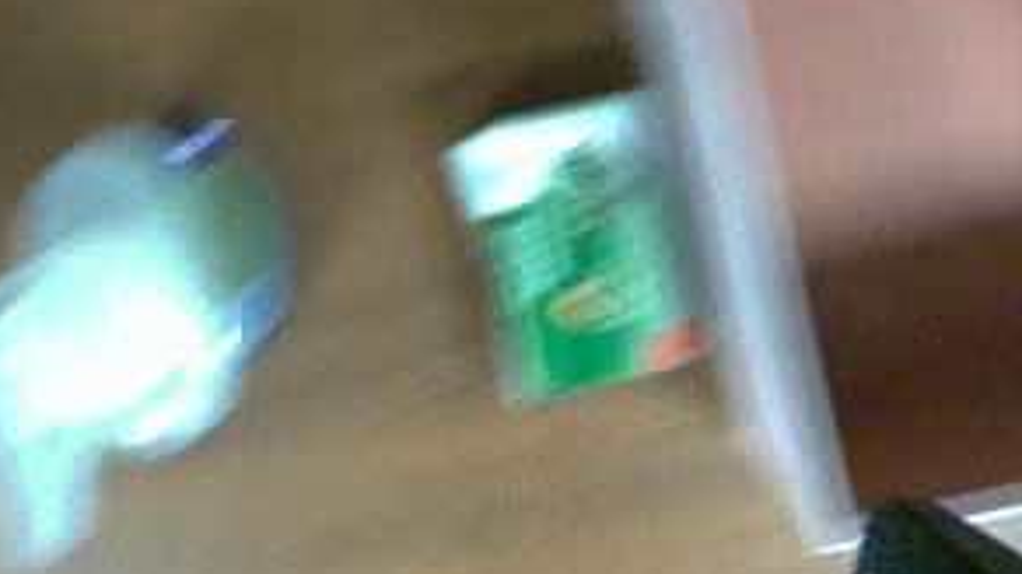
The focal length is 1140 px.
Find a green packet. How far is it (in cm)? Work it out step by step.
Location: (575, 250)
Opposite edges: (537, 105), (604, 384)
Apparent size = sqrt((604 - 537)^2 + (384 - 105)^2) = 287 px
Real size: about 9.1 cm
Depth = focal length * real size / apparent size = 1140 * 9.1 / 287 = 36.1 cm
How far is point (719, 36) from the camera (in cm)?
37.4
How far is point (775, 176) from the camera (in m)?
0.38
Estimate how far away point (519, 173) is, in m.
0.36
